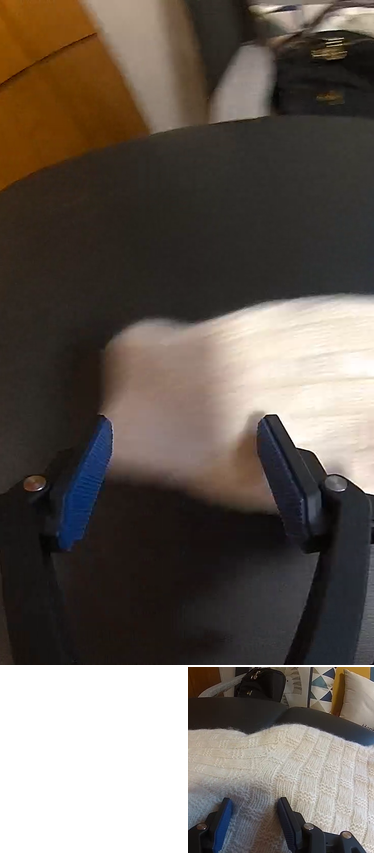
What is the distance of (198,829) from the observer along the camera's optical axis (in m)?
0.06

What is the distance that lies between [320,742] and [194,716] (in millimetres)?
305

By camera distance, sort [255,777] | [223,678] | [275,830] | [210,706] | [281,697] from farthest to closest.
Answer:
[223,678], [281,697], [210,706], [255,777], [275,830]

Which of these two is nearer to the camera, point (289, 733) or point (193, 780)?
point (193, 780)

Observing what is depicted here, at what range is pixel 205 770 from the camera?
147mm

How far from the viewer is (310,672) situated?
0.55m

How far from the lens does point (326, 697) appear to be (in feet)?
1.98

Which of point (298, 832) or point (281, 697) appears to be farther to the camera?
point (281, 697)

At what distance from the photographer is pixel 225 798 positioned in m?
0.11

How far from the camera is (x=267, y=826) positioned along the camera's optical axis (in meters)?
0.10

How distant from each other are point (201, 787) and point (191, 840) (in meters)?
0.09

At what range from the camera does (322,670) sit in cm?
53.3

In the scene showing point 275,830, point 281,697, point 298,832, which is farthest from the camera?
point 281,697

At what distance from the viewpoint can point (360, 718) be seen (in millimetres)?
567

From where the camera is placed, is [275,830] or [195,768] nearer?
[275,830]

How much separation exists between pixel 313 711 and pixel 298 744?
17.1 cm

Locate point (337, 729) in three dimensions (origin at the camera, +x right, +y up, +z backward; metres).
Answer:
(0.115, 0.060, -0.248)

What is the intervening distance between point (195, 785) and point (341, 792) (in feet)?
0.53

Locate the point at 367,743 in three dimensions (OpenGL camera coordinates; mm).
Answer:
(177, 34, -227)

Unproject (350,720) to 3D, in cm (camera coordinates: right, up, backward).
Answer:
(36.6, 20.2, -60.2)

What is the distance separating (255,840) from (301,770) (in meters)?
0.08

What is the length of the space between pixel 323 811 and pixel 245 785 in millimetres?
80

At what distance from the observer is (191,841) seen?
0.166ft
